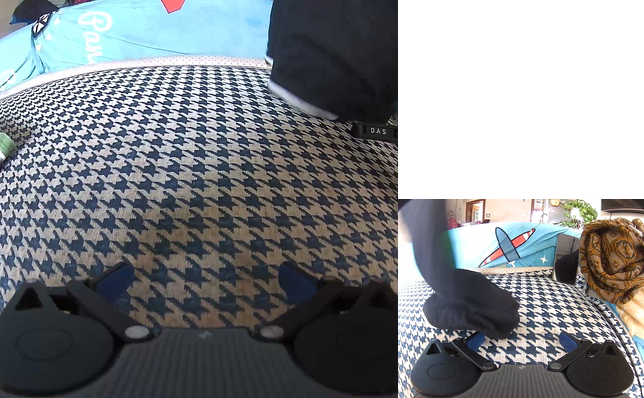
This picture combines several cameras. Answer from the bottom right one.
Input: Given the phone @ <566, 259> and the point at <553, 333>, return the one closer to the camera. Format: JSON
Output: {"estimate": "point at <553, 333>"}
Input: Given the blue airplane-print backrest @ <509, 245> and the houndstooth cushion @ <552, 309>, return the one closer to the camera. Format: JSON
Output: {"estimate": "houndstooth cushion"}
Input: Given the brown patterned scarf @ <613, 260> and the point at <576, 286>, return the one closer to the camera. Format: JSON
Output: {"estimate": "brown patterned scarf @ <613, 260>"}
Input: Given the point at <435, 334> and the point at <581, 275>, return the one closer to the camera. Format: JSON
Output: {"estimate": "point at <435, 334>"}
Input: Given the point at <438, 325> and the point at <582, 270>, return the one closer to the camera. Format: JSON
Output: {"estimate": "point at <438, 325>"}
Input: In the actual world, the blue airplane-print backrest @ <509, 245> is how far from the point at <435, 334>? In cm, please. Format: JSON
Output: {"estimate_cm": 31.5}
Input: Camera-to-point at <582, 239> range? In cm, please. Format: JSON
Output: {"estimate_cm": 15.6}
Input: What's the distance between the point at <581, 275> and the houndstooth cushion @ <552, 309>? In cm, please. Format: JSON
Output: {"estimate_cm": 20.1}
